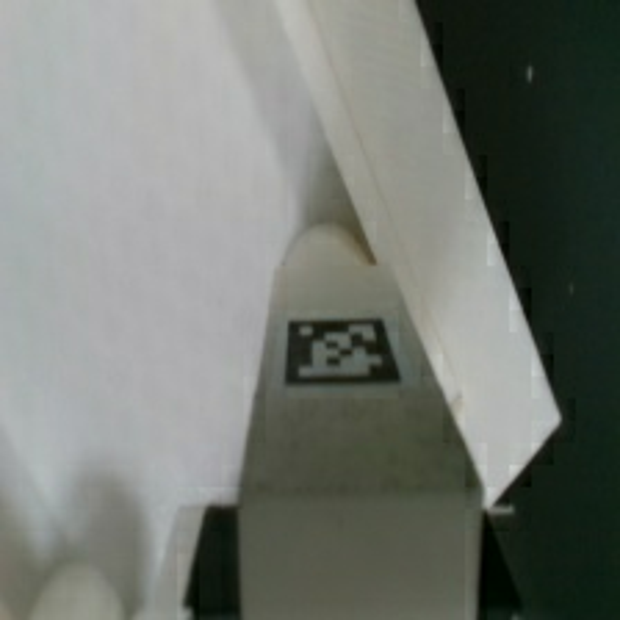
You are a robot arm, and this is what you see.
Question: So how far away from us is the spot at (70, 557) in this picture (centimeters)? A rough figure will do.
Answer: 16

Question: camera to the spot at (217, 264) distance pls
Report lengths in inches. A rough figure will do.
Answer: 6

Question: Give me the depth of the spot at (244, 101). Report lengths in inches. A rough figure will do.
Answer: 5

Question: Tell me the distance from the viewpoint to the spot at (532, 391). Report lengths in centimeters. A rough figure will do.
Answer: 12

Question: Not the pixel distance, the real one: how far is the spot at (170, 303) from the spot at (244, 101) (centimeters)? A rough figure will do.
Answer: 4

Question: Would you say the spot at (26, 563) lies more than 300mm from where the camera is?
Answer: nope

